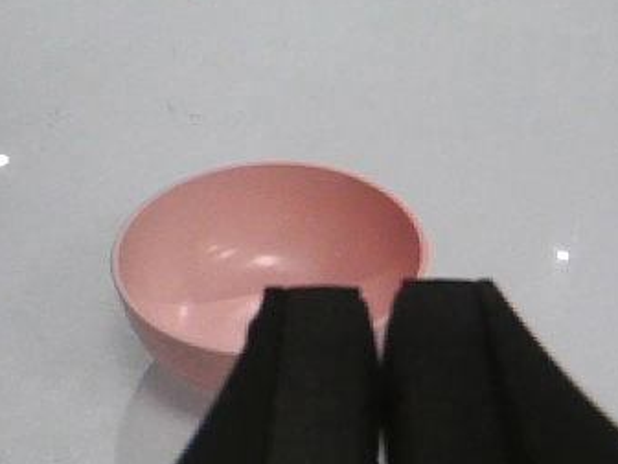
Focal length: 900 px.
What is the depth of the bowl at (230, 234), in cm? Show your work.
Physical span: about 13.2 cm
Edges: (126, 310), (410, 212)
Span in pixels = sqrt((410 - 126)^2 + (310 - 212)^2) = 300 px
Distance = focal length * physical span / span in pixels = 900 * 13.2 / 300 = 39.6 cm
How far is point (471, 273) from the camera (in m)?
0.471
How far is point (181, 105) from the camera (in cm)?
61.5
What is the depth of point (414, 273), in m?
0.383
